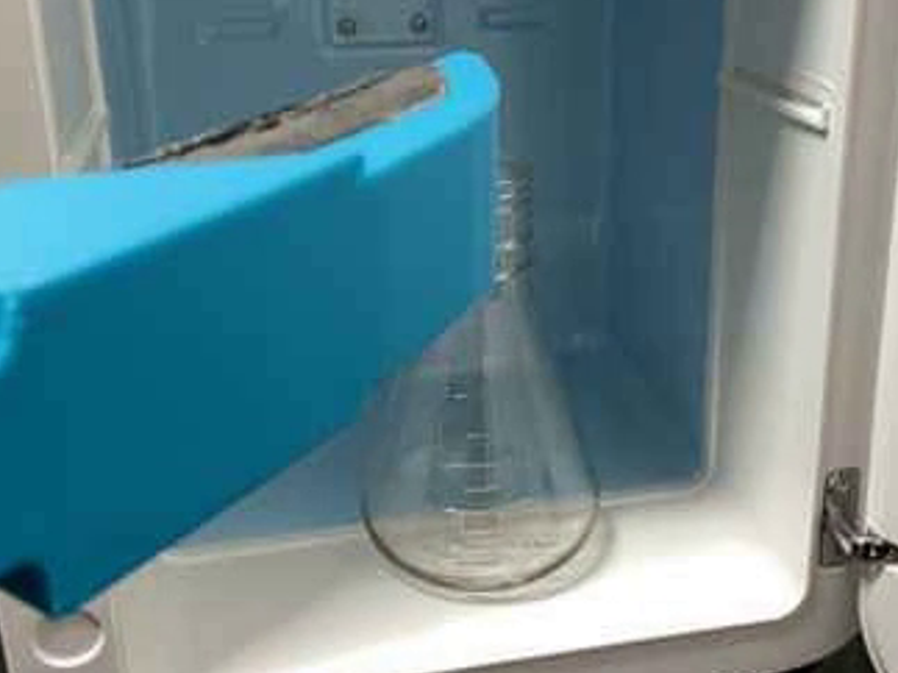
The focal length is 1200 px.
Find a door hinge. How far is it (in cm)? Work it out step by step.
Pixel: (849, 543)
Edges: (857, 471), (857, 560)
Span in pixels = 560 - 471 = 89 px
True span ≈ 2.7 cm
Depth = focal length × true span / span in pixels = 1200 × 2.7 / 89 = 36.4 cm
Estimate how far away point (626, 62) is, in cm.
50.6
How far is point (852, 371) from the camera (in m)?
0.362
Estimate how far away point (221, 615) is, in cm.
39.7
